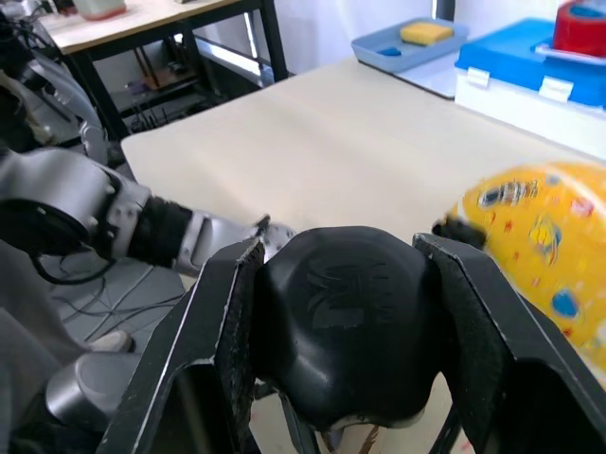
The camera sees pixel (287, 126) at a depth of 26 inches.
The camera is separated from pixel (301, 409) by 3 inches.
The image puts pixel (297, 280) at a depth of 3 inches.
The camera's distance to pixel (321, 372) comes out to 3 inches.
